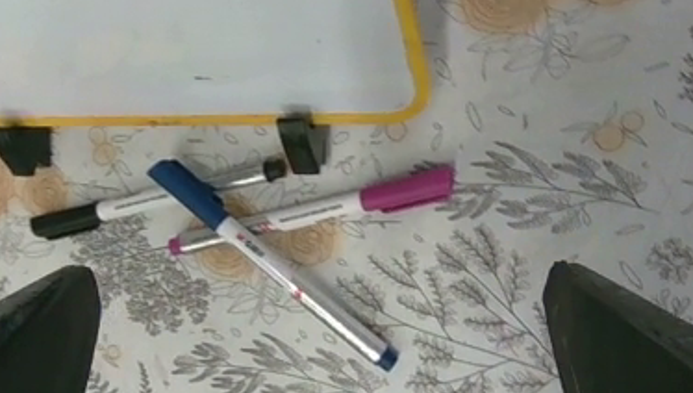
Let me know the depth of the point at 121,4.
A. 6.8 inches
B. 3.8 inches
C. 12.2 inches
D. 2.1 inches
C
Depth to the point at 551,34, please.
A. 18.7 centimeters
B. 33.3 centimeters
B
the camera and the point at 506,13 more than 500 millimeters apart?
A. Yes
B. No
B
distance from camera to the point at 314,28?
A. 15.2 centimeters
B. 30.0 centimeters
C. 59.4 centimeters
B
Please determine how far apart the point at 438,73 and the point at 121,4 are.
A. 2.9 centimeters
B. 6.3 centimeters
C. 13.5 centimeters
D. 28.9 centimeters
C
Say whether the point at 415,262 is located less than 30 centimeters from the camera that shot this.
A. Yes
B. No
B
